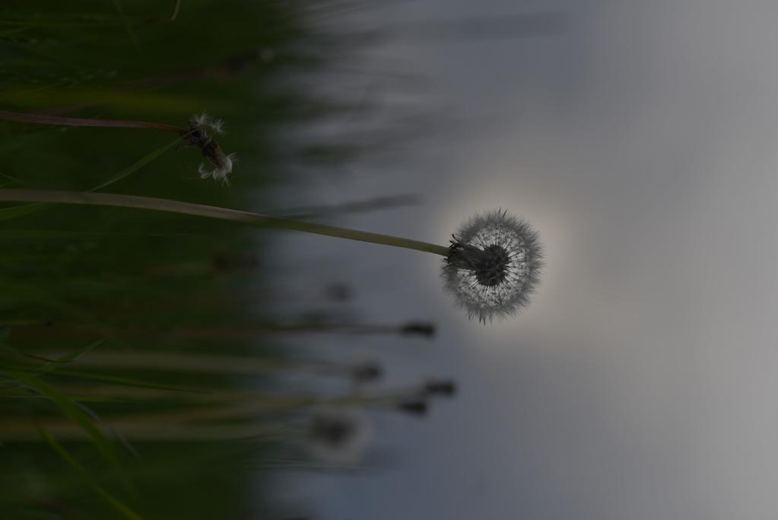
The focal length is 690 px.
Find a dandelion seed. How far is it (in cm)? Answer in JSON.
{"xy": [493, 266], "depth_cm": 26.3}
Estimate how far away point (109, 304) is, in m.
0.37
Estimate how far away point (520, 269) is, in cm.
27.9
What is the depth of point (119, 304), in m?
0.37
